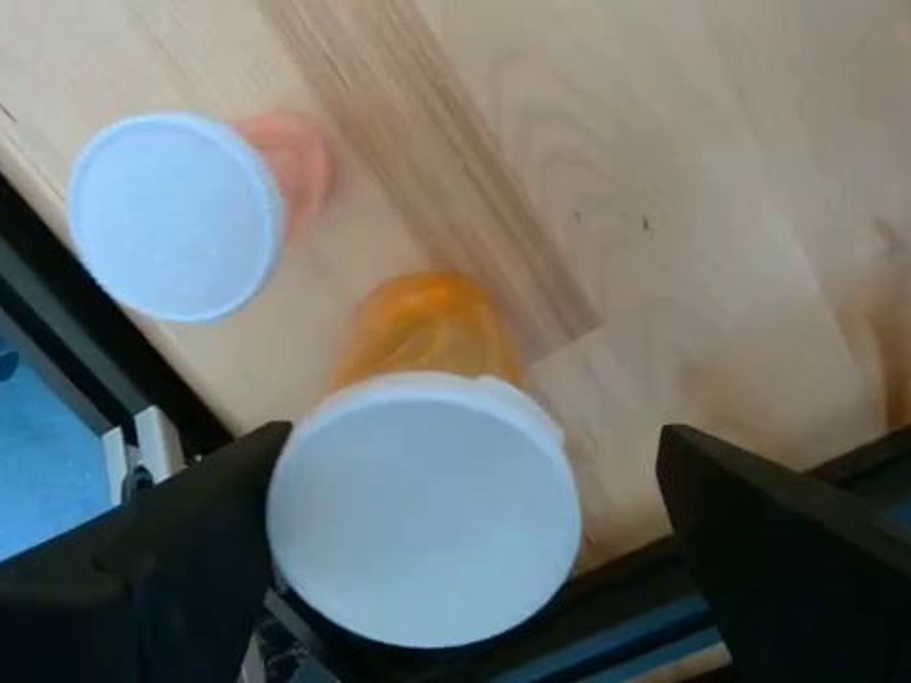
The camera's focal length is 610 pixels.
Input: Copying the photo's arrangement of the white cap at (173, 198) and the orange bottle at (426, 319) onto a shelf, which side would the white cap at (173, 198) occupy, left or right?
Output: Left
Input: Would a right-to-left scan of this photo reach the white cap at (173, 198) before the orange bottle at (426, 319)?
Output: No
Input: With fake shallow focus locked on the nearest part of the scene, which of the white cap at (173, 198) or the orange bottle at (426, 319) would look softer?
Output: The orange bottle
